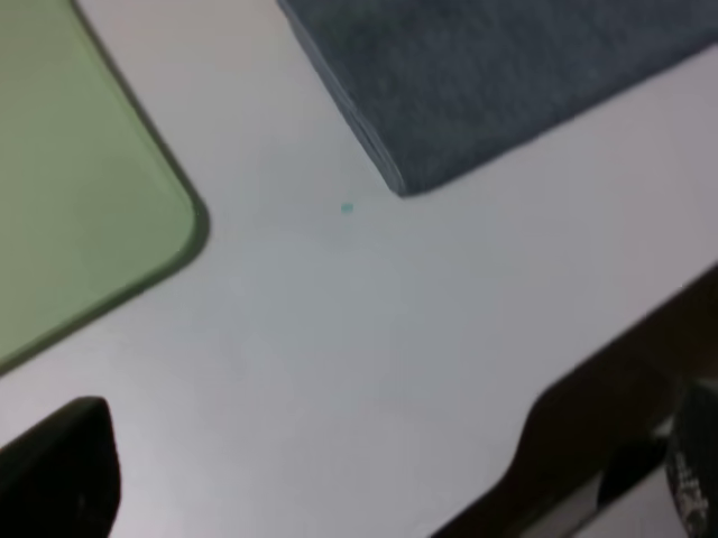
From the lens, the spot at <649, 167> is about 0.431 m away.
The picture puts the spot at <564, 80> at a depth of 0.452 m.
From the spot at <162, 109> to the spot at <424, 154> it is 0.178 m.
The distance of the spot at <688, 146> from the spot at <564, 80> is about 0.088 m.
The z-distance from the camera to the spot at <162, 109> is 0.459 m.
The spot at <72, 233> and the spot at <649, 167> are 0.362 m apart.
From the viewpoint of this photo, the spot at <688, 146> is 0.435 m away.
